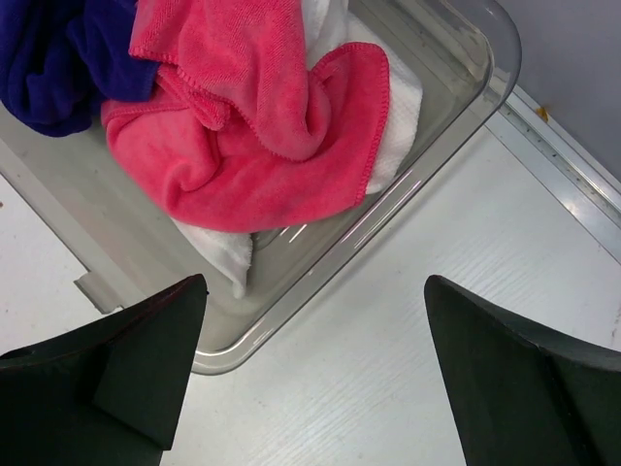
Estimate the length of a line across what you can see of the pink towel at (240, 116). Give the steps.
Real size ≈ 23.6 cm
Opposite edges: (102, 116), (386, 116)
Size in pixels = 386 - 102 = 284 px
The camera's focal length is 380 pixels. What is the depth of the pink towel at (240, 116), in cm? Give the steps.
Distance = focal length · real size / size in pixels = 380 · 23.6 / 284 = 31.6 cm
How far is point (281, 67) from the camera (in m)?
0.233
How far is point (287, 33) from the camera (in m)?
0.226
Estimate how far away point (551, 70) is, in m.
0.274
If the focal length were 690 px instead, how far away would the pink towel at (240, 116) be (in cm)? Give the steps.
Distance = focal length · real size / size in pixels = 690 · 23.6 / 284 = 57.3 cm
